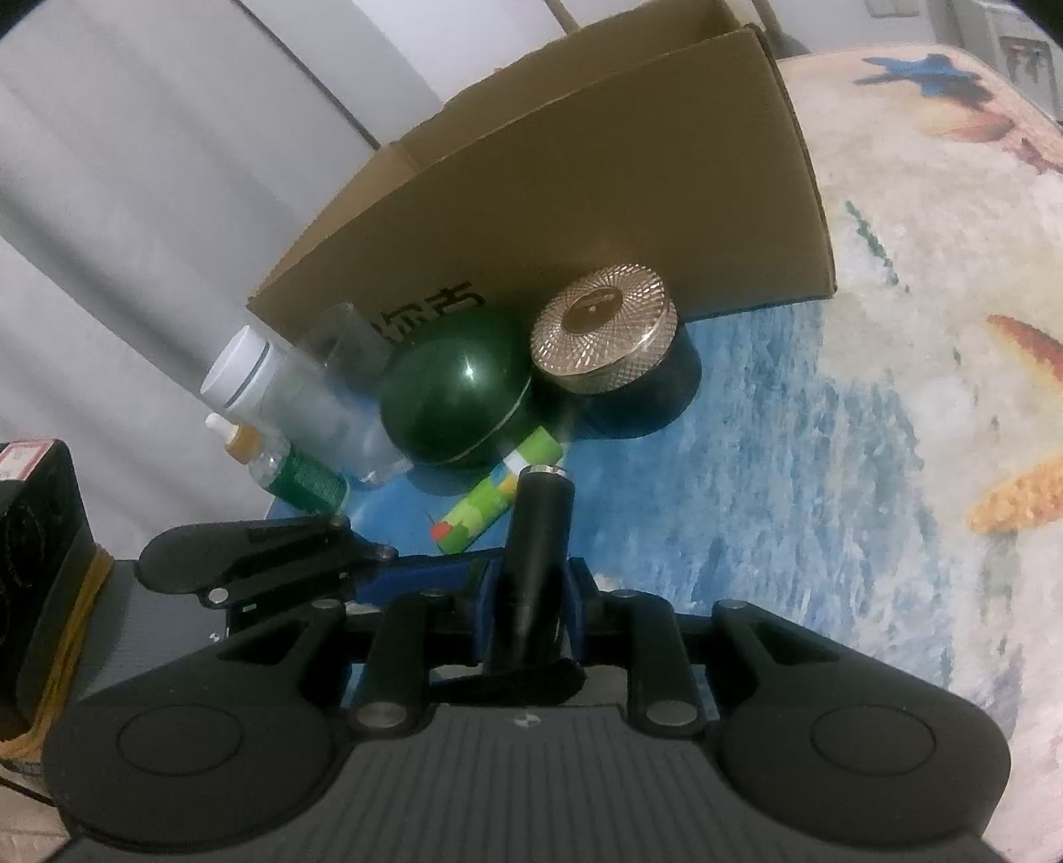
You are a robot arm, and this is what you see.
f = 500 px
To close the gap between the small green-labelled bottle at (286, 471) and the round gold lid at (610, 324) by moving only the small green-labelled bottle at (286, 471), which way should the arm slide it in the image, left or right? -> right
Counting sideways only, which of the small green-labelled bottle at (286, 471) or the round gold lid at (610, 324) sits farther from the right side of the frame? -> the small green-labelled bottle
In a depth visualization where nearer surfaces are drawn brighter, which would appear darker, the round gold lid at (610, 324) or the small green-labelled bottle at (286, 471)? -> the small green-labelled bottle
